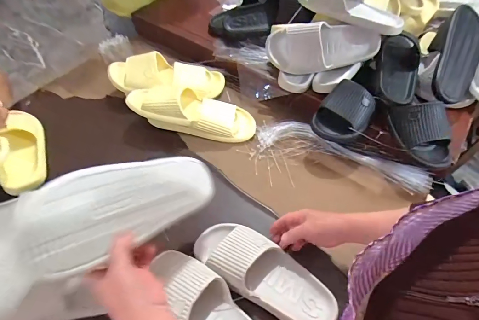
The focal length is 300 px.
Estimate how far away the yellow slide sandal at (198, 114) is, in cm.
73.6
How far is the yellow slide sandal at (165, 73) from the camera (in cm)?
79.7
